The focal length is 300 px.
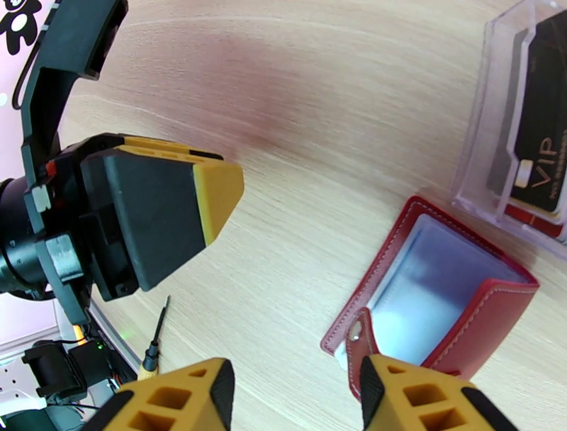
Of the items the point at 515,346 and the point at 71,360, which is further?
the point at 71,360

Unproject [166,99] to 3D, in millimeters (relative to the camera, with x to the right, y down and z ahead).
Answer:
(-105, -102, 215)

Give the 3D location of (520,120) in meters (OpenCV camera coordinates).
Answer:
(0.089, -0.040, 0.083)

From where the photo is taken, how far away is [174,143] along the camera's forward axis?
6.32 inches

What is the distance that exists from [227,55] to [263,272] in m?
0.151

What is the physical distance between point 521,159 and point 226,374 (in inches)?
5.12

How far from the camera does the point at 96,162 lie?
91mm

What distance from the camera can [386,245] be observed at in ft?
0.492

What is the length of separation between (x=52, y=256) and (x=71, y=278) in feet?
0.039

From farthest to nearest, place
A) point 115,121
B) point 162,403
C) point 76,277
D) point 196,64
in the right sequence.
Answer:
point 115,121, point 196,64, point 76,277, point 162,403

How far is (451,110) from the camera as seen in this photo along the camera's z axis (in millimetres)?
124

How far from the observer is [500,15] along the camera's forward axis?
9.6 cm

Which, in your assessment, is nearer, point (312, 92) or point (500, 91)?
point (500, 91)

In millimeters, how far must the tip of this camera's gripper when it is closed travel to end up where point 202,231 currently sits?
67

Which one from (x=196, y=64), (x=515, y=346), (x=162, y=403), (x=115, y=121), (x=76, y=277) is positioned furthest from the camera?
(x=115, y=121)

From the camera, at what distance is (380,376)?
0.073 m

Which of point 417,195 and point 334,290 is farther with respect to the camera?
point 334,290

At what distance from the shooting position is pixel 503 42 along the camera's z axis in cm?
9.8

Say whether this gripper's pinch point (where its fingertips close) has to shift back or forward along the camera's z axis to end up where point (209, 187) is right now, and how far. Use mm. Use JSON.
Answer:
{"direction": "forward", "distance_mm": 24}

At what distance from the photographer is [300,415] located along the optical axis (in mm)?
192

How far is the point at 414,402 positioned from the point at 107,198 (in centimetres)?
12.7

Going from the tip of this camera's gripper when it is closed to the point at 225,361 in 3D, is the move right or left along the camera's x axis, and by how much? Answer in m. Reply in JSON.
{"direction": "left", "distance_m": 0.024}

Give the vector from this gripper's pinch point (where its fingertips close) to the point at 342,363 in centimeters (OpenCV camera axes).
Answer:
(2.9, 3.9, 8.1)

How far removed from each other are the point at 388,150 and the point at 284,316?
119mm

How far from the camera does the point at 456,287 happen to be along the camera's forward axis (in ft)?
0.437

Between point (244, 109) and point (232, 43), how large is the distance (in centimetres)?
5.5

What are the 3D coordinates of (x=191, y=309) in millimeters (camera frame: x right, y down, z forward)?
(-84, 71, 229)
